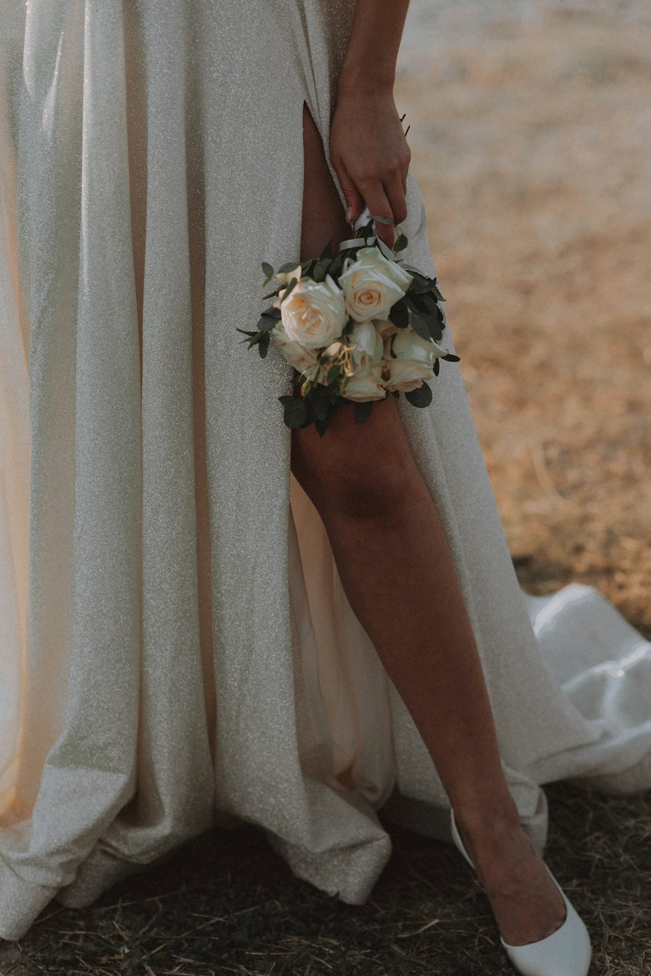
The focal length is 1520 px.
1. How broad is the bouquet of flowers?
0.23 m.
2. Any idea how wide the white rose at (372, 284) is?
0.07 m.
